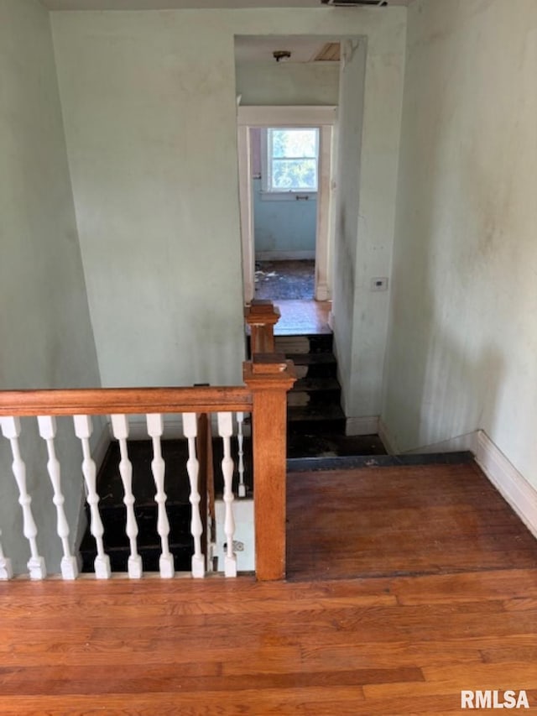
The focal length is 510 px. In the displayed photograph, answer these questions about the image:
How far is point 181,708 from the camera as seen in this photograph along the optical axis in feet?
4.92

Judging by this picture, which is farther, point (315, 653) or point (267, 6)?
point (267, 6)

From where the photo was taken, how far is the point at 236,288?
13.1ft

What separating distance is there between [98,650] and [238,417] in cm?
102

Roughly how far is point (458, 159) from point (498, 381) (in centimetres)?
121

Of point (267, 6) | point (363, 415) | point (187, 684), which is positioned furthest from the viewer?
point (363, 415)

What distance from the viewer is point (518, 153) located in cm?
216

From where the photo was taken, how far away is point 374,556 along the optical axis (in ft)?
6.97

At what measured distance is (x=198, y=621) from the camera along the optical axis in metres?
1.77

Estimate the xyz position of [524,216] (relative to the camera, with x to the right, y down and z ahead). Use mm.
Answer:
(1069, -588, 2133)

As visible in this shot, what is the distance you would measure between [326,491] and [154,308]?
214cm

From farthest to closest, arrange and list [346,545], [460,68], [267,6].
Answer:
[267,6], [460,68], [346,545]

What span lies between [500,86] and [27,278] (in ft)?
8.43

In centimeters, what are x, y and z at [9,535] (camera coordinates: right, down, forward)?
(-127, 87, 250)

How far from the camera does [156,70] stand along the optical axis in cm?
347

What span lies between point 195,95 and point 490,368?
2655 mm

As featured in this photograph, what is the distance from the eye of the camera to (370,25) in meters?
3.41

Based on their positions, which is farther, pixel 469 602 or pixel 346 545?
pixel 346 545

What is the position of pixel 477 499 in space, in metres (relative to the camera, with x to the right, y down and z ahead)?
(1.01, 0.68, 2.48)

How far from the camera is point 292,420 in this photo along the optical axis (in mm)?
4641

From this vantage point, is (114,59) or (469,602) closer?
(469,602)

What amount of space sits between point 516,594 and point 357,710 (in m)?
0.79

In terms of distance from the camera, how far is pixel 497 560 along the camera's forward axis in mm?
2082
